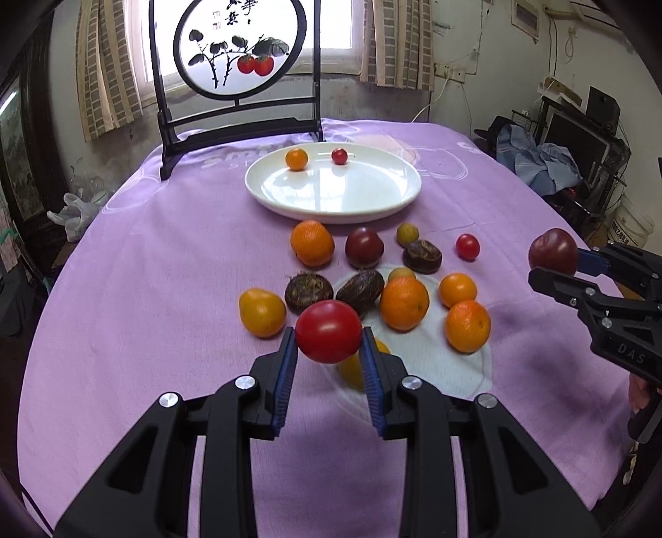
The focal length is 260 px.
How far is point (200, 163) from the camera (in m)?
0.454
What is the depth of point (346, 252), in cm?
24.8
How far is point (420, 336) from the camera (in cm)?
20.2
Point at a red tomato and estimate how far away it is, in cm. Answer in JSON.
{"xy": [328, 337], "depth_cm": 10.4}
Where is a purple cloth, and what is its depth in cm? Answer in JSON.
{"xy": [145, 290], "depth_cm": 22.7}
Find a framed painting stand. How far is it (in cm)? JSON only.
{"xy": [236, 83], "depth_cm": 38.9}
